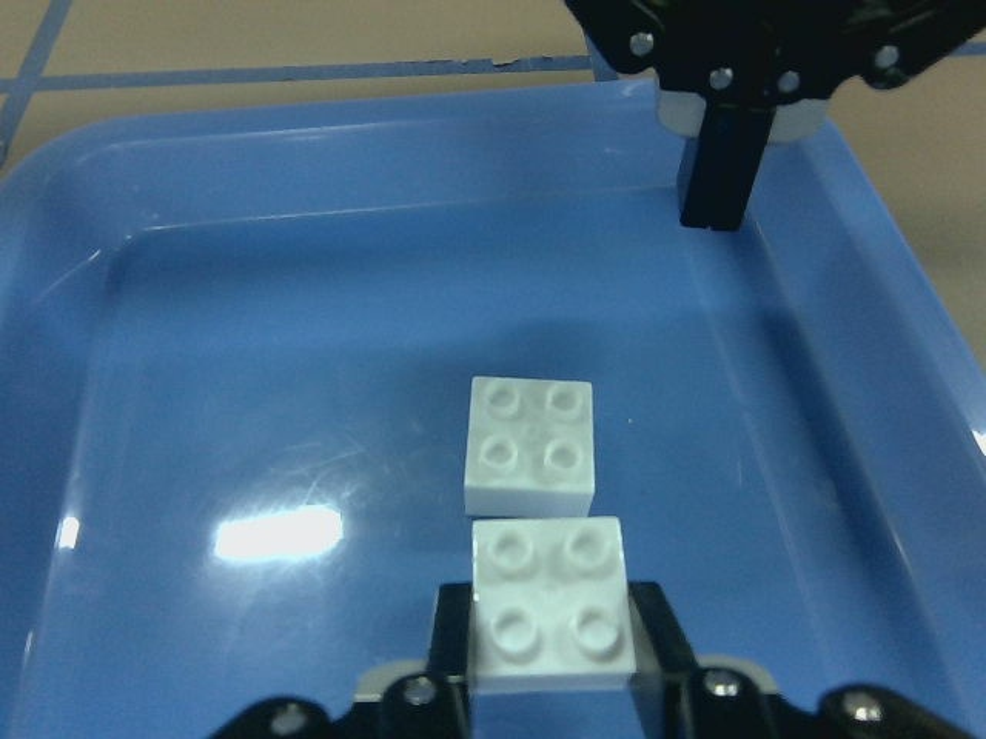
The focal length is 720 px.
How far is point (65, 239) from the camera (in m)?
0.22
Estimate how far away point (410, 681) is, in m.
0.11
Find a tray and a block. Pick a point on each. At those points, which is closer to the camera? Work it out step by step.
Tray: pixel (258, 304), depth ~ 23.1 cm
Block: pixel (529, 447), depth ~ 18.1 cm
Comparison: 18.1 < 23.1
Answer: block
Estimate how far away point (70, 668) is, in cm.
16.9
